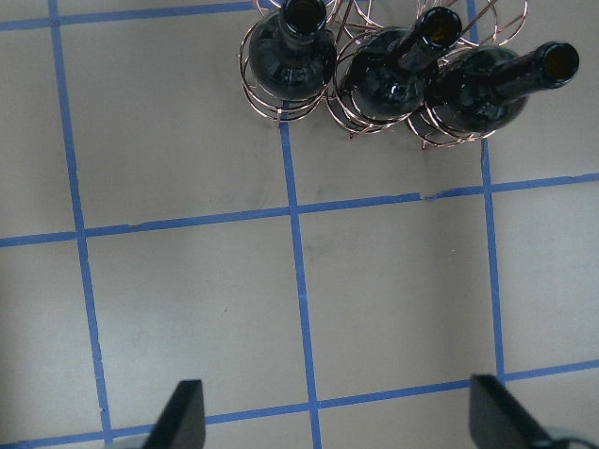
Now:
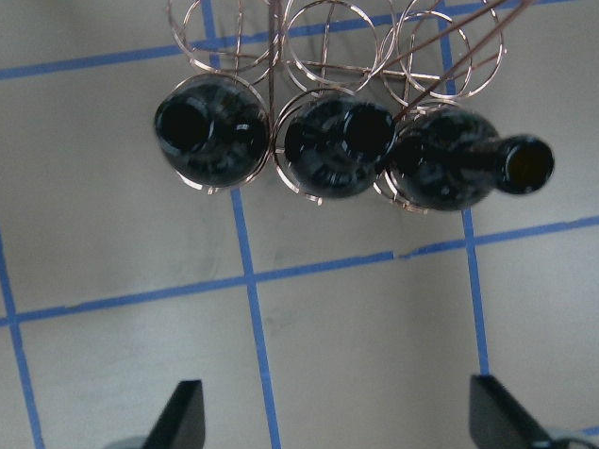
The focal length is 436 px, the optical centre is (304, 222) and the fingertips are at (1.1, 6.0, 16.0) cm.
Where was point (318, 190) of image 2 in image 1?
[377, 104]
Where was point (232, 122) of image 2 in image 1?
[320, 36]
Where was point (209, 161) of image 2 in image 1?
[293, 72]
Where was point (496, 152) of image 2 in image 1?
[532, 58]
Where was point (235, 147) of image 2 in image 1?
[316, 62]
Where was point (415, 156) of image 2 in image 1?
[458, 81]
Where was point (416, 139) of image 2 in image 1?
[458, 70]
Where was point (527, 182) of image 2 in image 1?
[559, 75]
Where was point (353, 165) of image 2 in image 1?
[409, 78]
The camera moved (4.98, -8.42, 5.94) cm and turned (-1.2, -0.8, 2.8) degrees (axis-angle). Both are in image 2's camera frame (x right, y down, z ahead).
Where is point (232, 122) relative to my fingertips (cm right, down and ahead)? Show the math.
Match in image 1: (320, 36)
Lens distortion: small
With the camera's turn undone = (320, 36) rotated by (1.2, 0.8, -2.8) degrees = (317, 24)
Disparity in y = 24 − 122 = -98 px
Pixels from centre = 24 − 222 = -198 px
Depth = (focal length × move down − pixels from centre × move ahead) / disparity = (436 × (-8.42) − (-198) × 5.94) / (-98) = (-3671.12 − (-1176.12)) / (-98) = -2495 / (-98) = 25.5 cm
Right of the camera = (x − centre x) × depth / focal length = (232 − 304) × 25.5 / 436 = -4.2 cm
Down from the camera = (y − centre y) × depth / focal length = (122 − 222) × 25.5 / 436 = -5.8 cm
Offset = (right, down, depth) − fingertips = (-4.2, -5.8, 25.5) − (1.1, 6.0, 16.0) = (-5.3, -11.8, 9.5) cm
Between the fingers? no
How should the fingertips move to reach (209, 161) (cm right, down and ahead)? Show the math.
Match in image 1: (293, 72)
Lens distortion: small
With the camera's turn undone = (293, 72) rotated by (1.2, 0.8, -2.8) degrees = (291, 62)
Disparity in y = 62 − 161 = -99 px
Pixels from centre = 62 − 222 = -160 px
Depth = (focal length × move down − pixels from centre × move ahead) / disparity = (436 × (-8.42) − (-160) × 5.94) / (-99) = (-3671.12 − (-950.4)) / (-99) = -2720.72 / (-99) = 27.5 cm
Right of the camera = (x − centre x) × depth / focal length = (209 − 304) × 27.5 / 436 = -6.0 cm
Down from the camera = (y − centre y) × depth / focal length = (161 − 222) × 27.5 / 436 = -3.8 cm
Offset = (right, down, depth) − fingertips = (-6.0, -3.8, 27.5) − (1.1, 6.0, 16.0) = (-7.1, -9.8, 11.5) cm
Between the fingers? no
